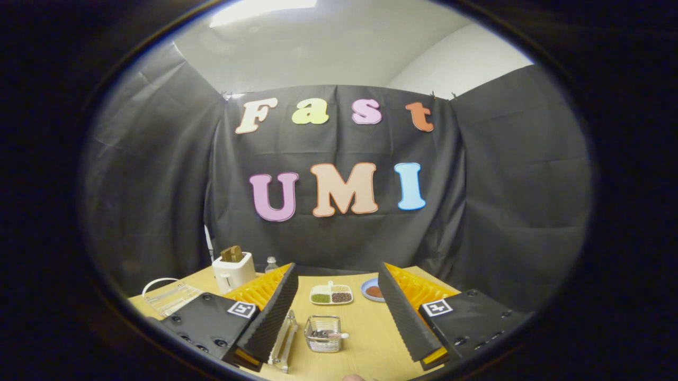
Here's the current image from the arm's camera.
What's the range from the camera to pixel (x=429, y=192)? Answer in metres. The z-distance from the camera to pixel (x=429, y=192) is 0.952 m.
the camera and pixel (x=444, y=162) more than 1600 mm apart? no
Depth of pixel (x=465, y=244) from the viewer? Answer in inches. In camera coordinates, pixel (x=465, y=244) has a depth of 33.4 in.
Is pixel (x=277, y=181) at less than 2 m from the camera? yes
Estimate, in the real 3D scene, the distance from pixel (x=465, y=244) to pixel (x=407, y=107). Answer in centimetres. Taking depth into account, pixel (x=465, y=244) and pixel (x=407, y=107) are 116.6 cm apart.
